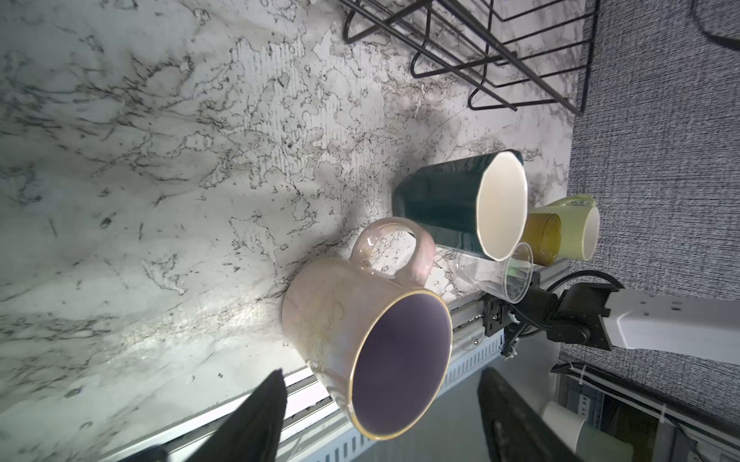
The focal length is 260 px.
1. For the dark teal mug located at column 463, row 198, what's the left/right correction for the gripper?
The left/right gap between the gripper fingers and the dark teal mug located at column 463, row 198 measures 66 mm right.
2. How far are the tips of the gripper jaws from the pink mug located at column 368, row 328?
The distance from the fingertips to the pink mug located at column 368, row 328 is 43 mm.
3. Report the horizontal and vertical correction that brings the gripper in line with the dish rack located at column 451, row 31.
To point right at the dish rack, I need to shift 89 mm right and 156 mm up.
4. how far do the fingers have to go forward to get to the dark teal mug located at column 463, row 198
In the pointing direction, the distance still to close between the jaws and the dark teal mug located at column 463, row 198 is 128 mm.
